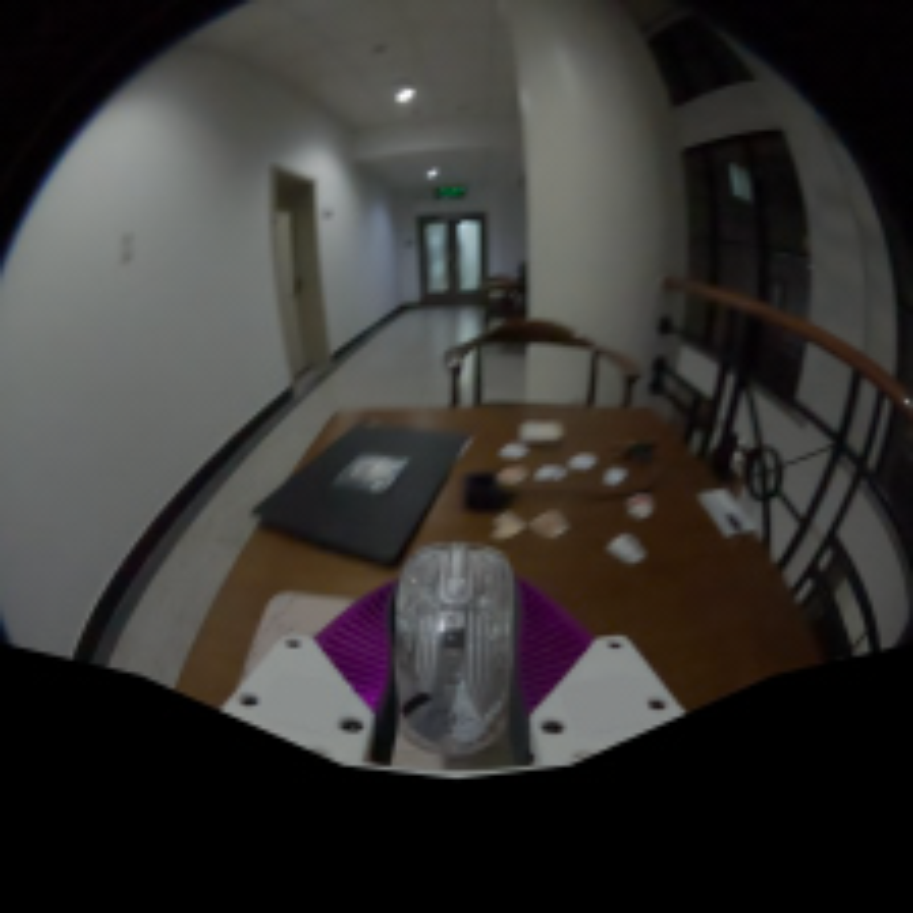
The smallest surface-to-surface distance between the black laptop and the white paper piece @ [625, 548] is 229 millimeters.
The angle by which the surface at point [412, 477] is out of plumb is 87°.
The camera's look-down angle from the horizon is 32°.
